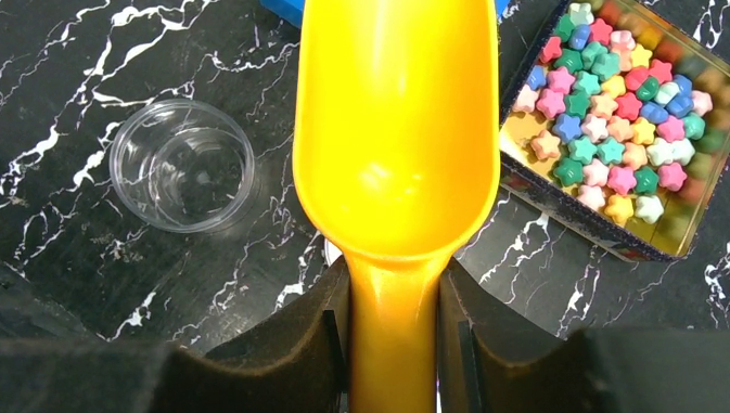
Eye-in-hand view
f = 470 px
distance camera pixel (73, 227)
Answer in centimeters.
34.6 cm

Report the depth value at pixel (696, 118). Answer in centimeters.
37.9 cm

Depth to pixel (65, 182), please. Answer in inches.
13.7 in

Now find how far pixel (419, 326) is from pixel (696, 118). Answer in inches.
15.4 in

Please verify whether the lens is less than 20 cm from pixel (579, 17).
no

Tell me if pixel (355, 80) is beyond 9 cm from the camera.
yes

